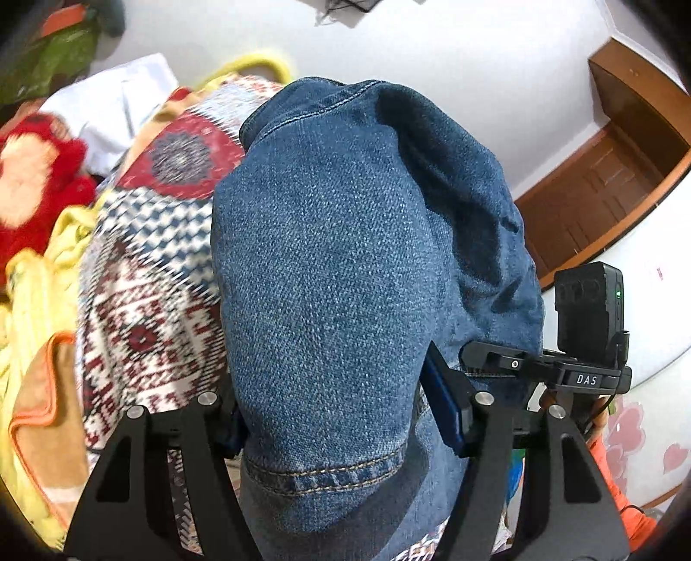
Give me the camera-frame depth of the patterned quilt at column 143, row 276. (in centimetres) 24.3
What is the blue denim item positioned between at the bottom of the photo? Two black gripper jaws
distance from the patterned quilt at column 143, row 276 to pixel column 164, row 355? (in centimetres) 9.6
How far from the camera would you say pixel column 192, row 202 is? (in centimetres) 30.2
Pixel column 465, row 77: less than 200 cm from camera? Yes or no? yes
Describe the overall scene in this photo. A black gripper is at a piece of blue denim clothing, seen up close through a wide-angle lens. Behind it are a patchwork-patterned fabric, yellow and orange cloths and a fluffy red item. A white wall and a brown wooden panelled structure are visible in the background.
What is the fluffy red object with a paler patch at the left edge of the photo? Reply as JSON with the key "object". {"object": "fluffy red item, possibly a plush toy"}
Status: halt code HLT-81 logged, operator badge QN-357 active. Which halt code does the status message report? HLT-81
